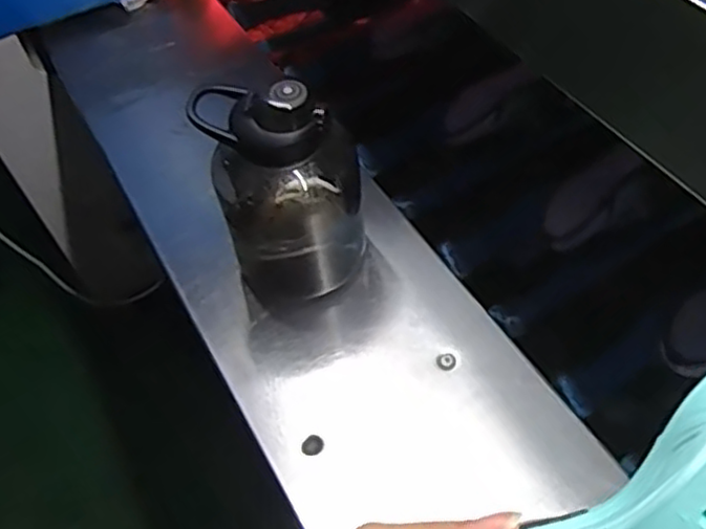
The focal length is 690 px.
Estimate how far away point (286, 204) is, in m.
0.578
